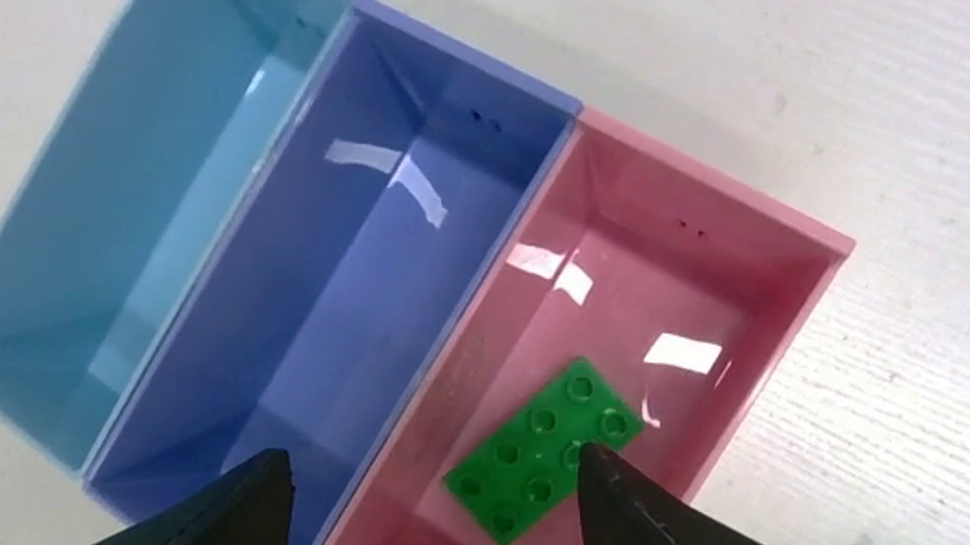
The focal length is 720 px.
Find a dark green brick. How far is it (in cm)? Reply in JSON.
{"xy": [544, 449], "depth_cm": 24.1}
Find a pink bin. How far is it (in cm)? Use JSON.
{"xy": [702, 195], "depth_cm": 18.3}
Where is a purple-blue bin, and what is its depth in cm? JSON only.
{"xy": [347, 254], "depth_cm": 27.4}
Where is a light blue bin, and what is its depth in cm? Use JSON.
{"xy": [146, 163], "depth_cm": 26.6}
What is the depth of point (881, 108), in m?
0.235
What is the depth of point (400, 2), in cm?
28.0
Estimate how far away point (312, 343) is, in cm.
27.6
